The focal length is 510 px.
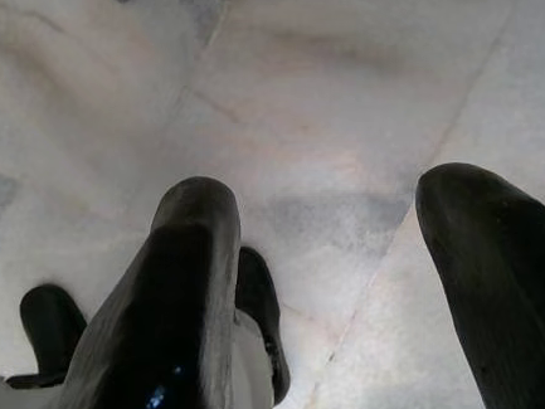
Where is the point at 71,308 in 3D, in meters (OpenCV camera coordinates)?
(-0.256, 0.133, 0.654)

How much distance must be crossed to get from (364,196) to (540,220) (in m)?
0.580

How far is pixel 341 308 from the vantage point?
65.3 cm

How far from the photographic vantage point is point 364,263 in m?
0.651

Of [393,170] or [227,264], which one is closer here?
[227,264]

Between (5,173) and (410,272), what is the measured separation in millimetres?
542

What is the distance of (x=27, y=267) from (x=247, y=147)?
1.070ft

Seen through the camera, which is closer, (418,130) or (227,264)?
(227,264)

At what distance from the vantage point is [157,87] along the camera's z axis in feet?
2.154

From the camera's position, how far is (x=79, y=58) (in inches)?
25.98

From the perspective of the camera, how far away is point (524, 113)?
2.111 ft

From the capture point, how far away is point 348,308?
653 millimetres

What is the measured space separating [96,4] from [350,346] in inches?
21.91

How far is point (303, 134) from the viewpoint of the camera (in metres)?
0.650

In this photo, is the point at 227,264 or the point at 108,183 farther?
the point at 108,183

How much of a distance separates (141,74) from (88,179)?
0.502 ft

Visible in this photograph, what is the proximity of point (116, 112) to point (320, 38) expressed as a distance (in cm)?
28.3

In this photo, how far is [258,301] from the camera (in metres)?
0.615

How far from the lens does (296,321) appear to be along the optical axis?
656 millimetres

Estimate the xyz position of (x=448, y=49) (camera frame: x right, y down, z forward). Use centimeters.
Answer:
(22.8, -20.0, 64.2)

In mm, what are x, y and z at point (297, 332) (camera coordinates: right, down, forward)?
(33, 163, 656)
